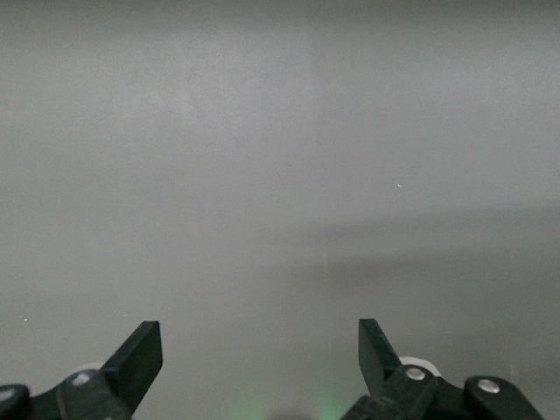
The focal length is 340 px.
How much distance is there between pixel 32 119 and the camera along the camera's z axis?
556 mm

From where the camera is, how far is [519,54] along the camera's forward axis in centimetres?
54.4

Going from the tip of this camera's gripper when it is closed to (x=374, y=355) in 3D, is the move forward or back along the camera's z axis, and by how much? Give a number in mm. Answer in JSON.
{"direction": "back", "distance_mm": 42}

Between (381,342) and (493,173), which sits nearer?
(381,342)

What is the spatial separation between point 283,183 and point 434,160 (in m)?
0.262

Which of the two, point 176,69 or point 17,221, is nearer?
point 176,69

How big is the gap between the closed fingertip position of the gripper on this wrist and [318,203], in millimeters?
439

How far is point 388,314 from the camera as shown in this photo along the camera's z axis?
2.082 ft

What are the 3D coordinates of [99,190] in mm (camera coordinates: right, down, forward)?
(-316, -41, 582)

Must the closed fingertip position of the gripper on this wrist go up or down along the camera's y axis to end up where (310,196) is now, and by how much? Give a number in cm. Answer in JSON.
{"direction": "up", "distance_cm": 9.2}

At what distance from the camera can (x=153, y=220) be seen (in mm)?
594

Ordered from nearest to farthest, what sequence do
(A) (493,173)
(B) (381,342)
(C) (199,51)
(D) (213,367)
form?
(B) (381,342) → (C) (199,51) → (A) (493,173) → (D) (213,367)

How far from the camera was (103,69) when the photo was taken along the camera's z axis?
54.2 cm

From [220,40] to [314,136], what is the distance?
212mm

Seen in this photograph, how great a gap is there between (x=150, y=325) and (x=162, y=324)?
546 mm

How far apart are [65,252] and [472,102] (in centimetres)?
75.0

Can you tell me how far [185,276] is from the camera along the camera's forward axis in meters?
0.615

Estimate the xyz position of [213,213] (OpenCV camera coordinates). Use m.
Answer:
(-0.120, 0.000, 0.592)

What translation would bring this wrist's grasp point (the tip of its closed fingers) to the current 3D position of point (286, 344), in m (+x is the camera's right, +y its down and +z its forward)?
(0.018, 0.187, 0.481)

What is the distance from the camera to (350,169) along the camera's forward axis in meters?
0.579

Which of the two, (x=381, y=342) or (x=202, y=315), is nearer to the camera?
(x=381, y=342)

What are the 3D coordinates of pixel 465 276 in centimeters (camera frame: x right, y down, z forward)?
(33.6, 11.6, 62.1)

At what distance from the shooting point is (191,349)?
646 millimetres

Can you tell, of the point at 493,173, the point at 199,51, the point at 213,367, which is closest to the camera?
the point at 199,51

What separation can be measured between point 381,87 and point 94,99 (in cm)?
47.2

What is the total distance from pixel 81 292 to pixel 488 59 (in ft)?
2.662

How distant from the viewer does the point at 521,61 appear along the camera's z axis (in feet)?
1.792
